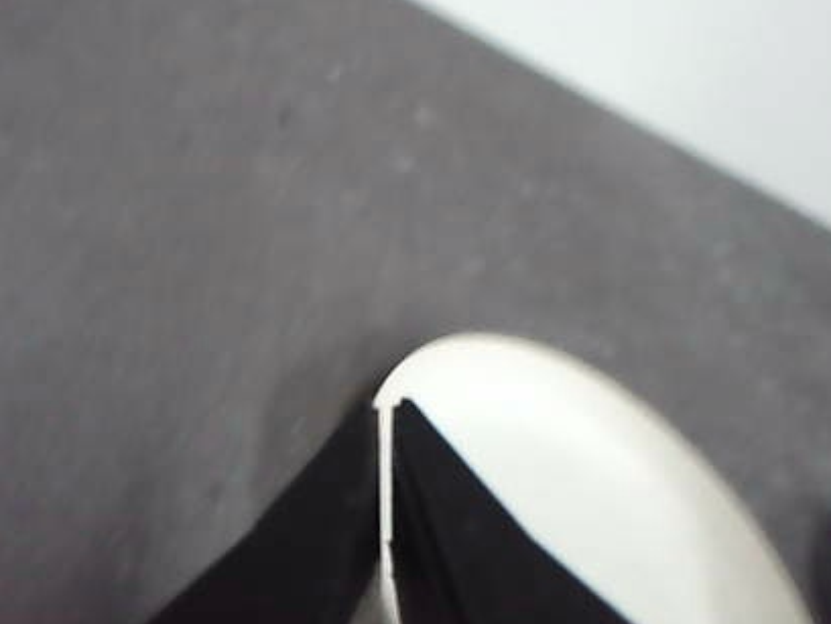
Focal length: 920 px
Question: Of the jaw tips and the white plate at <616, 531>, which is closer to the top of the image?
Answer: the jaw tips

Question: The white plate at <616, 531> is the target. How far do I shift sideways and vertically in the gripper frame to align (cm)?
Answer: right by 9.4 cm, then down by 18.8 cm

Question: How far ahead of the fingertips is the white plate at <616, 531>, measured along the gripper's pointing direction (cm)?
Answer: 20.6 cm

